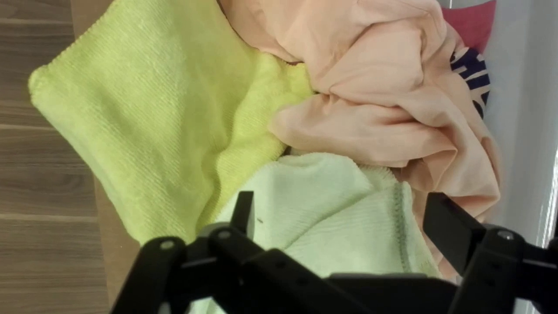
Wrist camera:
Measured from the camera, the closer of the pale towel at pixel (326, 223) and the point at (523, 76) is the pale towel at pixel (326, 223).
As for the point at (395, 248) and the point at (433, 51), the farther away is the point at (433, 51).
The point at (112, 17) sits 6.6 inches from the camera.
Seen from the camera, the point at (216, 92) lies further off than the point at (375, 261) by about 1.3 inches.
